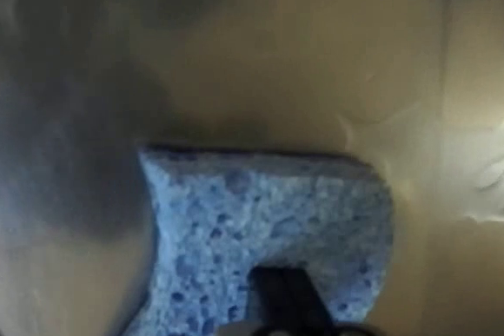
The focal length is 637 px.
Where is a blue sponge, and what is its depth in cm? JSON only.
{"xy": [226, 234], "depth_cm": 16.5}
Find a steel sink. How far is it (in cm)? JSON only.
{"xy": [209, 42], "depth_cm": 15.5}
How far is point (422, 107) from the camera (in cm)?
17.5
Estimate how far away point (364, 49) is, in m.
0.165
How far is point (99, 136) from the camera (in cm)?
15.9
